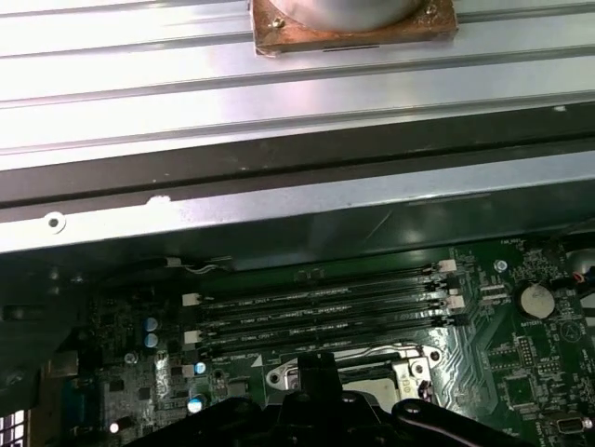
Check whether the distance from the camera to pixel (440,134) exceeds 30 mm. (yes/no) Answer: Yes.
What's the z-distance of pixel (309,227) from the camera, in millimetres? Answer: 151 mm.
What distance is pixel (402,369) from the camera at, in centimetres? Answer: 20.8 cm.
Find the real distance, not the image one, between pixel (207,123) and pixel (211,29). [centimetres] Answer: 8.0 cm.
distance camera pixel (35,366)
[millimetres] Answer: 159 mm.
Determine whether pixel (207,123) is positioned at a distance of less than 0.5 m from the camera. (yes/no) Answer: Yes.
